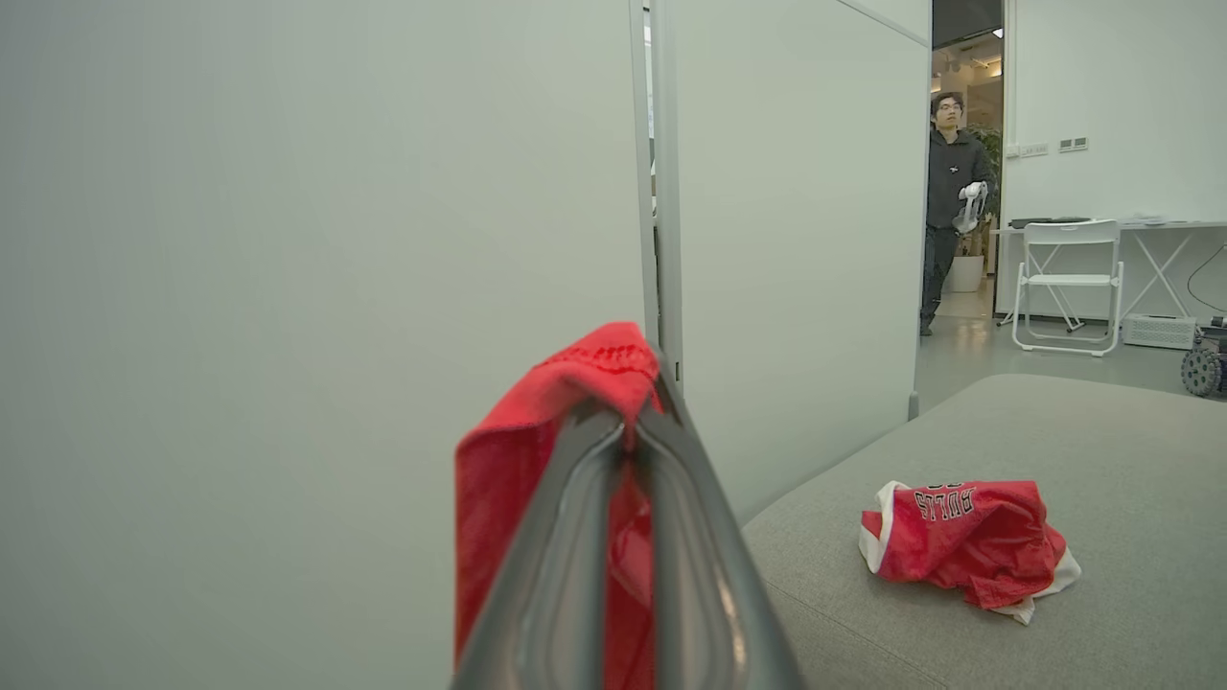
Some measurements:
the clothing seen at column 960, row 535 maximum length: 0.20 metres
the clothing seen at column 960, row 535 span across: 0.11 metres
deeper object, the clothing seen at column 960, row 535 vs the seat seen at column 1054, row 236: the seat
